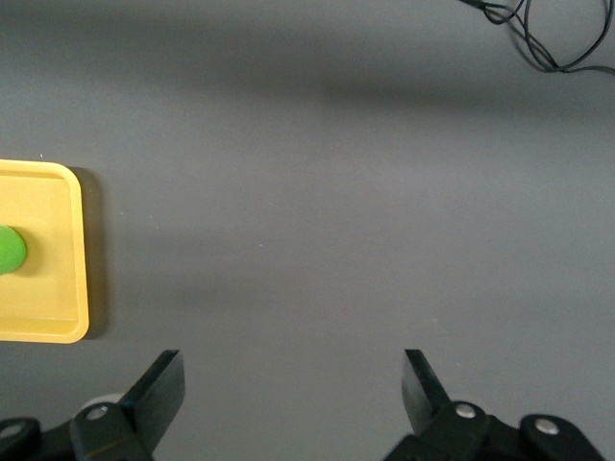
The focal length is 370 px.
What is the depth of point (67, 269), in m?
0.548
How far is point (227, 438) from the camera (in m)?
0.611
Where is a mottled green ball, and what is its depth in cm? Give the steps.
Pixel: (13, 250)
Endpoints: (13, 230), (13, 271)
Size in the image = 271 - 230 = 41 px
Real size ~ 5.9 cm
Depth = focal length * real size / size in the image = 370 * 5.9 / 41 = 53.2 cm
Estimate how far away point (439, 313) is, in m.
0.574
